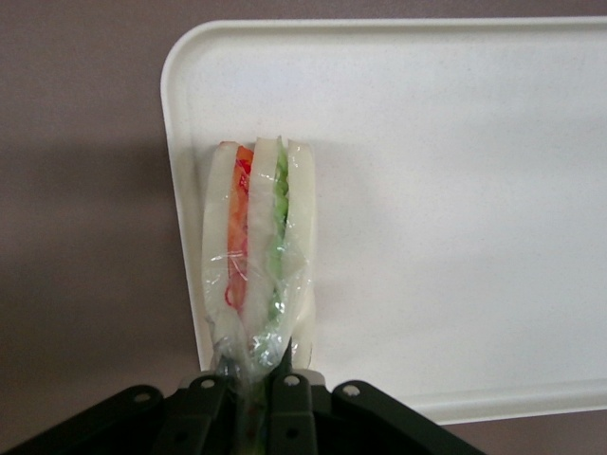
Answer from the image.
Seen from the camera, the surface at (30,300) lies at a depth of 22.9 cm.
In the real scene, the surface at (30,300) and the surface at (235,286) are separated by 16.8 cm, point to point.
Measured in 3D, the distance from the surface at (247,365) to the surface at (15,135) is 18.3 cm.
